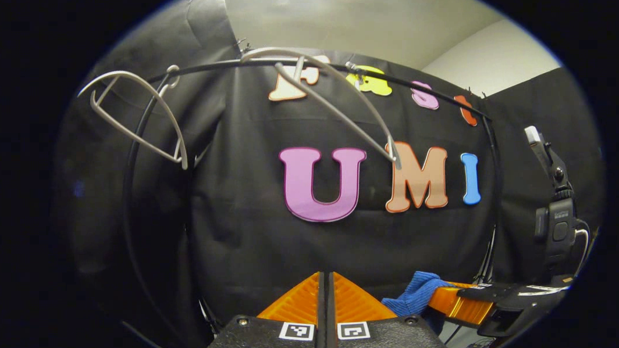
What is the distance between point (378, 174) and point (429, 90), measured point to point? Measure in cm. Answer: 38 cm.
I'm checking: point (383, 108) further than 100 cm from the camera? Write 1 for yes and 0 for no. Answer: 0
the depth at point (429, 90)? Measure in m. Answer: 0.31 m.
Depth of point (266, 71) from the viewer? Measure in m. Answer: 0.75 m.
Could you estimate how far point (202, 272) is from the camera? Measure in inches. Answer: 19 in.
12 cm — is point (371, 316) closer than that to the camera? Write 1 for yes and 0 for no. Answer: 1
